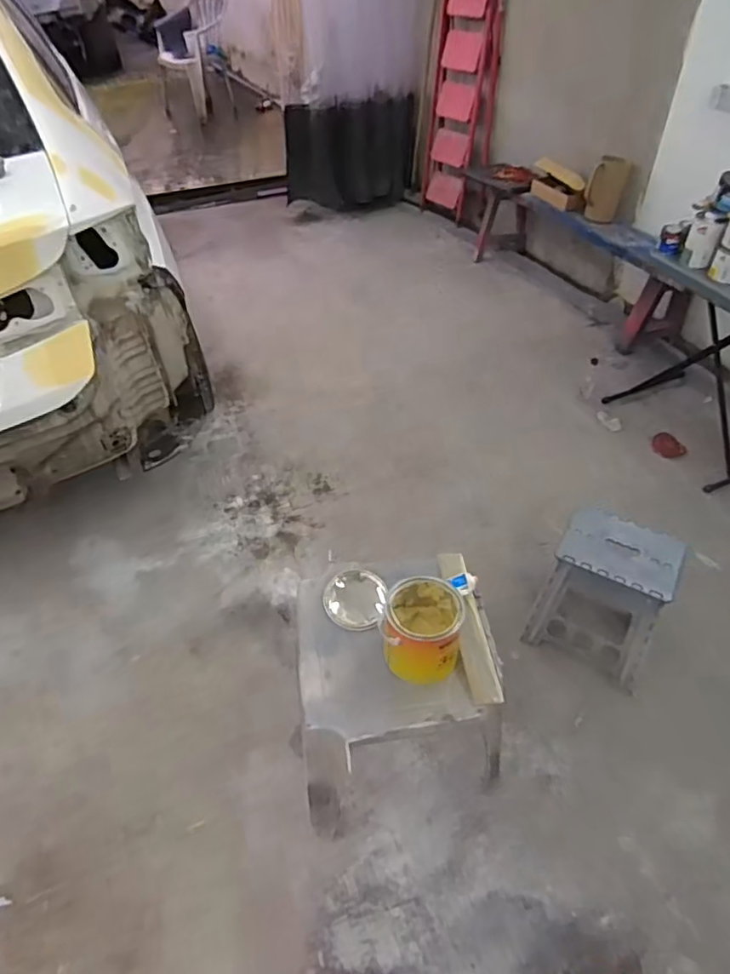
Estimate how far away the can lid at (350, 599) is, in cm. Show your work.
Opposite edges: (321, 598), (386, 598)
Physical span ≈ 14.9 cm
Span in the image = 386 - 321 = 65 px
Focal length ≈ 600 px
Distance = focal length × physical span / span in the image = 600 × 14.9 / 65 = 137.5 cm
